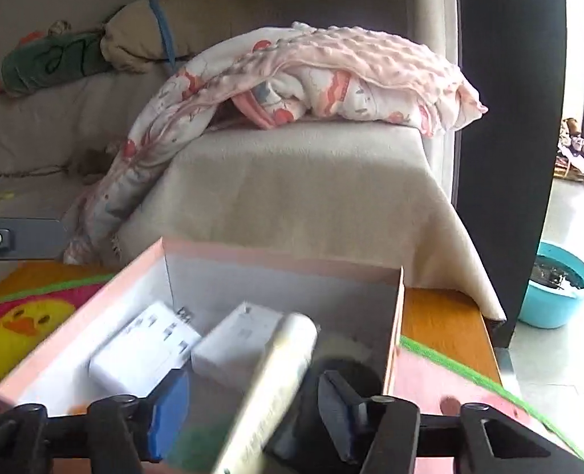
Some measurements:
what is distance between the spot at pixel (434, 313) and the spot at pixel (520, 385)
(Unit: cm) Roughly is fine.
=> Roughly 84 cm in a straight line.
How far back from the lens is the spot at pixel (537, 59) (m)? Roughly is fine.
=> Approximately 0.74 m.
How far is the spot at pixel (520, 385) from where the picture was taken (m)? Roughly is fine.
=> 0.97 m, roughly.
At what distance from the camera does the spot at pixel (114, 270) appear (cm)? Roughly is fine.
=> About 44 cm.
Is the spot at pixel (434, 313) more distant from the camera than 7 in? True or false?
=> True
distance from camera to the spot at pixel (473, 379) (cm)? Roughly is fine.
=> It's 28 cm away.
